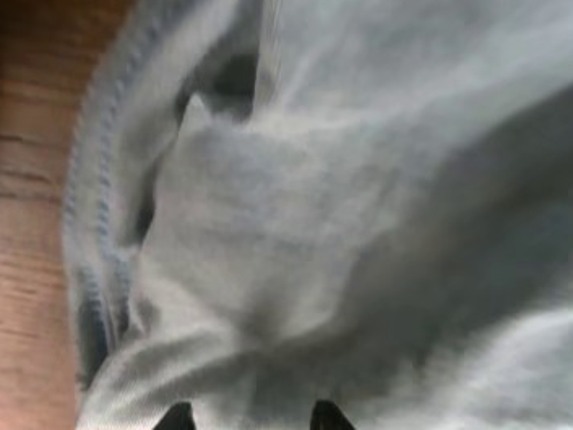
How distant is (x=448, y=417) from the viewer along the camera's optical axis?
4.56 inches

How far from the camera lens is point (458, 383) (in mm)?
111

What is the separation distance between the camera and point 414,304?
0.11 meters

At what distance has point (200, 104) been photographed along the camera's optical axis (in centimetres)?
8.8

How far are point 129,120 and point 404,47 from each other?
46mm

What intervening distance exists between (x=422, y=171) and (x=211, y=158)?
38 mm

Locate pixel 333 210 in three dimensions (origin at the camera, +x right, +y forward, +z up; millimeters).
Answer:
(9, 99, 1)

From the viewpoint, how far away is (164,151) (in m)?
0.09

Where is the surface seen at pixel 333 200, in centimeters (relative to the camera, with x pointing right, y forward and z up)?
(0.8, 9.8, 0.3)

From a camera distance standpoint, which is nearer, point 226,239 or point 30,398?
point 226,239

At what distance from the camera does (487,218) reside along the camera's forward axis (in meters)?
0.10

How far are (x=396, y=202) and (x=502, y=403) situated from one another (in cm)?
5.4

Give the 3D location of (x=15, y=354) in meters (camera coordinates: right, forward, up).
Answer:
(-0.061, 0.115, -0.032)

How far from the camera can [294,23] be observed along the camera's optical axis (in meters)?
0.08

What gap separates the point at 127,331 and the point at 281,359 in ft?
0.11

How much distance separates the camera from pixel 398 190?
98mm

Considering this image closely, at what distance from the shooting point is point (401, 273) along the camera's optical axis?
10.5cm

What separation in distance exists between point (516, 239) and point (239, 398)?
0.07m

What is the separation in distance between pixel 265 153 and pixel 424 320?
4.7 cm

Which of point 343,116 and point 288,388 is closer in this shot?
point 343,116

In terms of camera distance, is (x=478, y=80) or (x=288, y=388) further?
(x=288, y=388)
